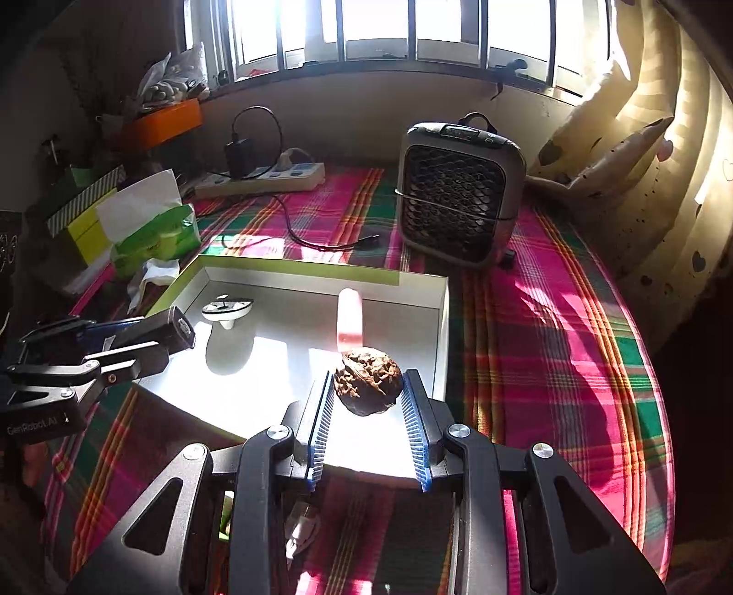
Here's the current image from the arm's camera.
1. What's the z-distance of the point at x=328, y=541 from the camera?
~11.7 centimetres
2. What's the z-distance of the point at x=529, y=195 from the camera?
~41.1 centimetres
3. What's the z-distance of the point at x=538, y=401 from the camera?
~16.9 centimetres
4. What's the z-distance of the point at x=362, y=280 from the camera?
~22.7 centimetres
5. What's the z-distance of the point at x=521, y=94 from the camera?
~35.8 centimetres
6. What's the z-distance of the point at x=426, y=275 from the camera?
~21.0 centimetres
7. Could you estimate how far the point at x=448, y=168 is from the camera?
~21.0 centimetres
